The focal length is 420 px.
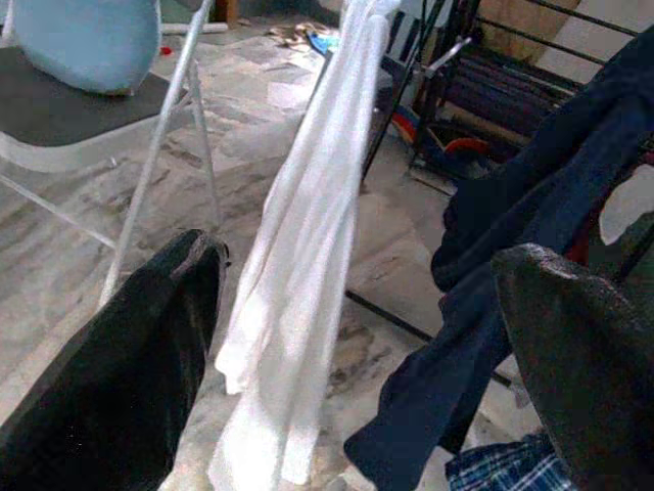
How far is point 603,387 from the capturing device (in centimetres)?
6.5

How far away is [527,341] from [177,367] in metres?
0.070

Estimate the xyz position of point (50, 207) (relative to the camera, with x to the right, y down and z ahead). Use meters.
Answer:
(-0.637, -0.074, 0.940)

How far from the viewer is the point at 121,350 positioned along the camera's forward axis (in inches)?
2.31

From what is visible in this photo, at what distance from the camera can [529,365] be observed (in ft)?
0.280

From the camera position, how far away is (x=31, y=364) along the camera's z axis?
788 mm

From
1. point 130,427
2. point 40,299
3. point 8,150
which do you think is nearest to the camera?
point 130,427

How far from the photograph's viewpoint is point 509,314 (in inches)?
3.69

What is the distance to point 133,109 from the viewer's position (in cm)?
75.9

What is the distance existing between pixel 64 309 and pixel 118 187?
41.9 centimetres

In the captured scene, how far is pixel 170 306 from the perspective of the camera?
68 mm

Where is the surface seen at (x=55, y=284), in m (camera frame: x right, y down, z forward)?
(-0.608, 0.102, 0.914)

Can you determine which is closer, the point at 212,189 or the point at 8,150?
the point at 8,150

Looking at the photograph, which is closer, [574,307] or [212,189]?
[574,307]

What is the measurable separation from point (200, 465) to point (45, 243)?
656 millimetres

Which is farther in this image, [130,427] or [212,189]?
[212,189]

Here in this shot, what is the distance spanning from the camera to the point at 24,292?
0.888 m

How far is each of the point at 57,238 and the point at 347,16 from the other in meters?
0.979

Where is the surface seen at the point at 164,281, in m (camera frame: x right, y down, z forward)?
(-0.028, 0.007, 0.071)

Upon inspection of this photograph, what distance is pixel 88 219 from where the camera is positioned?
106.6 cm

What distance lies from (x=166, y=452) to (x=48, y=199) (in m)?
1.239

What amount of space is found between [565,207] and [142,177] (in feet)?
2.379

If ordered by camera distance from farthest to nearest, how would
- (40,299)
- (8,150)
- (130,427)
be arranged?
(40,299)
(8,150)
(130,427)
